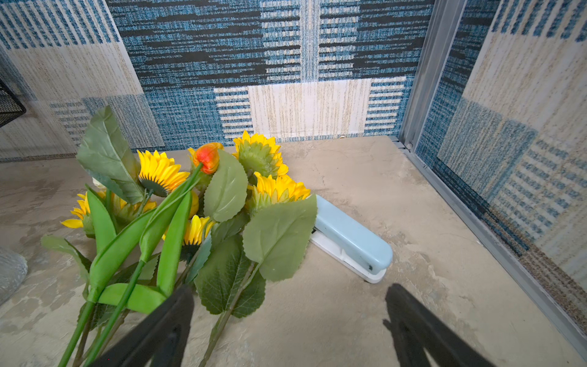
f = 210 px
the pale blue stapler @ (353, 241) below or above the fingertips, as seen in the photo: above
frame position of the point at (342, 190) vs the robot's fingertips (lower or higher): higher
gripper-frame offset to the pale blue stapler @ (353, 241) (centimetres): 6.3 right, 5.7 down and 10.1 forward
